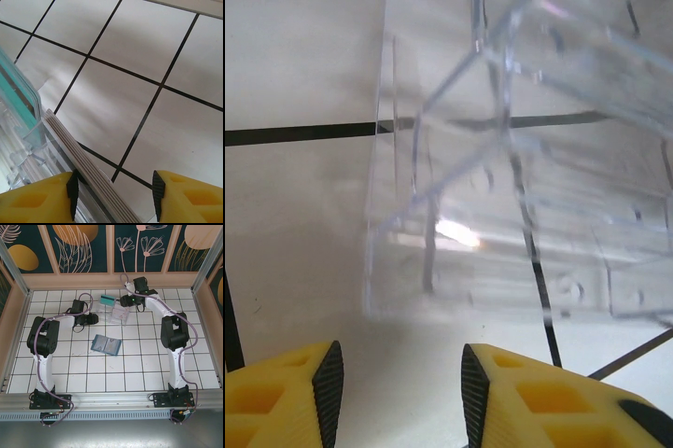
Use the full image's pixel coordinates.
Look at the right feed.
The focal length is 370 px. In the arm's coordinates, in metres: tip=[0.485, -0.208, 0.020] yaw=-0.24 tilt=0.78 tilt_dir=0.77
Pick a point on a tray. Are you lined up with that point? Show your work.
Tray: at (519, 233)
Spot straight below the gripper: (383, 354)
Gap right in the picture ≈ 0.052 m
Gap up in the picture ≈ 0.037 m
Picture right, in the arm's axes = (cos(yaw), sin(yaw)) = (cos(-0.24), sin(-0.24)) = (0.971, -0.238)
Picture up, in the arm's axes = (-sin(yaw), cos(yaw)) = (0.238, 0.971)
Move = gap right × picture right + gap up × picture up = 0.052 × (0.971, -0.238) + 0.037 × (0.238, 0.971) = (0.059, 0.024) m
Target = tip + move = (0.485, -0.208) + (0.059, 0.024) = (0.544, -0.184) m
Length of the move = √(0.059² + 0.024²) = 0.064 m
Lined up (within 0.02 m)? 0.064 ≥ 0.02, so no
